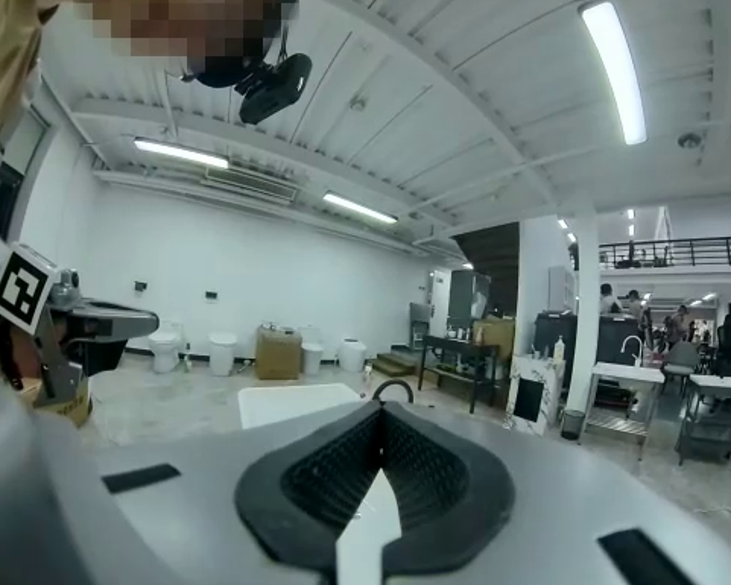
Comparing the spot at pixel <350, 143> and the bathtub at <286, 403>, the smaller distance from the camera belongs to the bathtub at <286, 403>.
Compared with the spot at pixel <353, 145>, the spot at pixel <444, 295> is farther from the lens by 3.13m.
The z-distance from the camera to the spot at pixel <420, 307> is 5.04m.
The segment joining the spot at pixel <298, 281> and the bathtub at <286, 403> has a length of 2.77m.
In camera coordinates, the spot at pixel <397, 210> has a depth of 3.57m.
